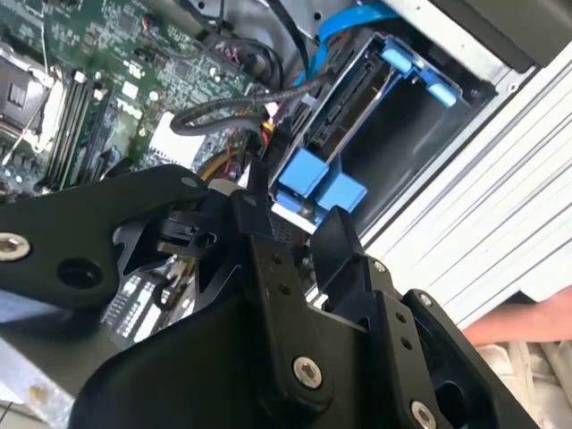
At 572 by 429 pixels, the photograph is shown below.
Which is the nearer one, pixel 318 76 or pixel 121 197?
pixel 121 197

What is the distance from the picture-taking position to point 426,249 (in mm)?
419

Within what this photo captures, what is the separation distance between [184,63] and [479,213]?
0.344m

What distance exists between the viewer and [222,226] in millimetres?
112

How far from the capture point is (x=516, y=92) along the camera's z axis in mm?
173

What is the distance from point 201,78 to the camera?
13.19 inches

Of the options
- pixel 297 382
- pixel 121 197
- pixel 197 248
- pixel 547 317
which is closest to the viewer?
pixel 297 382

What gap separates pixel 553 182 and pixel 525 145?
0.056 metres

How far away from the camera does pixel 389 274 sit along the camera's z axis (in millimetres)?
120

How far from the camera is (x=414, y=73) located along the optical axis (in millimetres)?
212

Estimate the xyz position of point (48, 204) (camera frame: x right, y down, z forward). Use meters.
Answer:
(-0.052, -0.002, 0.077)

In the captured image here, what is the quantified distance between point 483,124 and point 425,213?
222 mm

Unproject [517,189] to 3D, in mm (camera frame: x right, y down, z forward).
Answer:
(243, -25, 367)

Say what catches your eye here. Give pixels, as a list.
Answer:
- blue cable (349, 22)

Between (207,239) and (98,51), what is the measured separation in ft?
1.020

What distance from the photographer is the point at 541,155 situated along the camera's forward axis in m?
0.346

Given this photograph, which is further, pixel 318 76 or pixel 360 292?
pixel 318 76

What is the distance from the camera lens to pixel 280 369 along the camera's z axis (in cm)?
6.3
